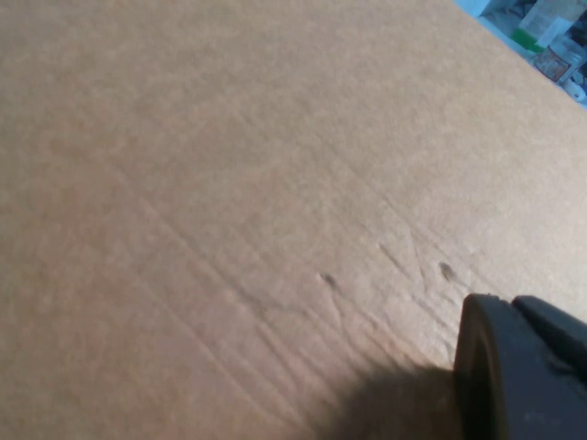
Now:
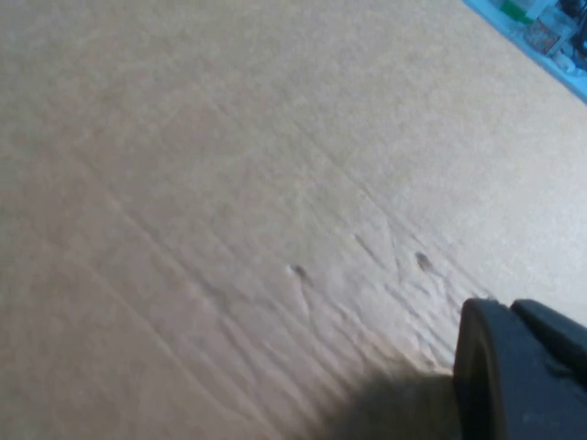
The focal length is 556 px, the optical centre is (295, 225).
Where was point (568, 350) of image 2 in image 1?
on the gripper
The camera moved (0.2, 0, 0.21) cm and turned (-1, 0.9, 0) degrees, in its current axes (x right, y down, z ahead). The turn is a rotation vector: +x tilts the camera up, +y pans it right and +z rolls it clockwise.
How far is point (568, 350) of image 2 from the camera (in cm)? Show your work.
Same point in image 1: it moves with the camera, so can't triangulate
Depth ≈ 9.1 cm
